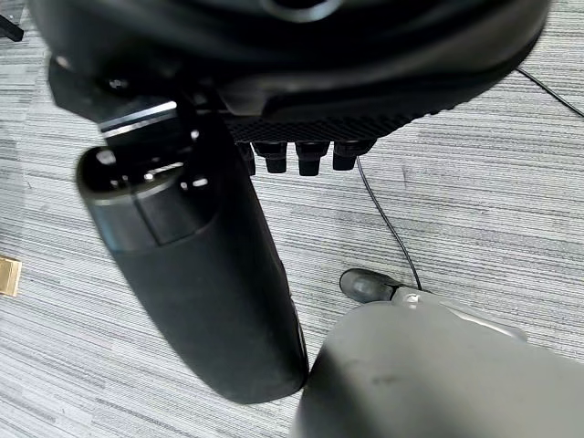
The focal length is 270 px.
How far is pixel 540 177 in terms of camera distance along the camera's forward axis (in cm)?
53.2

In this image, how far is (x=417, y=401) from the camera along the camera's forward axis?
0.276 ft

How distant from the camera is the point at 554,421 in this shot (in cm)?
8.7

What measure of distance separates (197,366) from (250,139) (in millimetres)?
66

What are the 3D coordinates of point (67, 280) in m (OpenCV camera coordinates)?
(-0.658, 0.154, 0.809)

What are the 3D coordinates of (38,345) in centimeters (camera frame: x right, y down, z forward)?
(-75.1, 34.9, 80.9)

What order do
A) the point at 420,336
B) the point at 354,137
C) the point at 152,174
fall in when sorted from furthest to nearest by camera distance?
the point at 420,336 → the point at 354,137 → the point at 152,174

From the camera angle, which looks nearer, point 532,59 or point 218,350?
point 218,350

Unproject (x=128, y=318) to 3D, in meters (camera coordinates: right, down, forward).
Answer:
(-0.434, 0.239, 0.733)

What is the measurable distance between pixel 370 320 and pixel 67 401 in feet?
3.314

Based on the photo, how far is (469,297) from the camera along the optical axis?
0.540 meters

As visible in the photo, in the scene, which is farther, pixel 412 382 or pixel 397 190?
pixel 397 190

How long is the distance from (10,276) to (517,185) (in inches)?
56.00

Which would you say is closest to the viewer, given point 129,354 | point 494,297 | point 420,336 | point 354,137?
point 354,137

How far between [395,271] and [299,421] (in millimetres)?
533

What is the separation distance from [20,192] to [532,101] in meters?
1.464

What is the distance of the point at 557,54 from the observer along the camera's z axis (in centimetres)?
54.7

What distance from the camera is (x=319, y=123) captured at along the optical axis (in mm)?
68

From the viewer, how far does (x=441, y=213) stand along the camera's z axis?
22.31 inches

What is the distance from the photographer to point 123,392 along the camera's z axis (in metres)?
0.710

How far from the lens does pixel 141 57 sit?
48 mm

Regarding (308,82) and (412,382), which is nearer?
(308,82)
